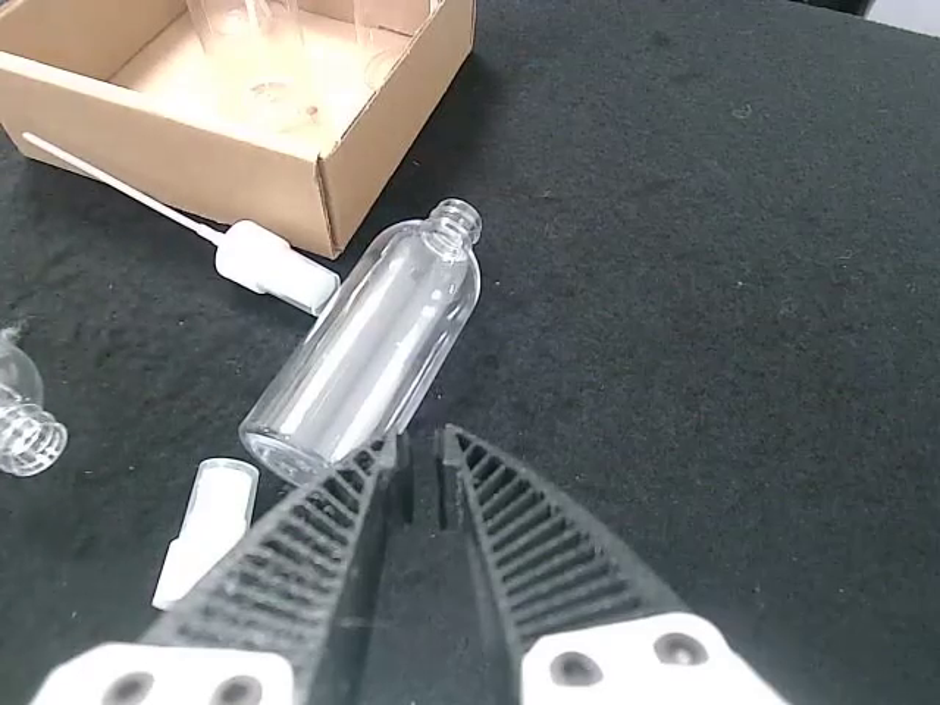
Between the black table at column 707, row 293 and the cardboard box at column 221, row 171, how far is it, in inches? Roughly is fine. Just about 7 inches.
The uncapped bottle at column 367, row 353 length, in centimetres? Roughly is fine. Around 11 centimetres long.
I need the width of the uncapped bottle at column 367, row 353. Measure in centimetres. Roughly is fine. Around 4 centimetres, I'd say.
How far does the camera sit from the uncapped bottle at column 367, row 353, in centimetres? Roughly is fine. About 19 centimetres.
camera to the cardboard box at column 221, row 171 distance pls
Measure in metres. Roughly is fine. Depth: 0.24 metres.
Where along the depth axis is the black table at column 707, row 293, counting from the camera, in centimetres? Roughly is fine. It's 25 centimetres away.
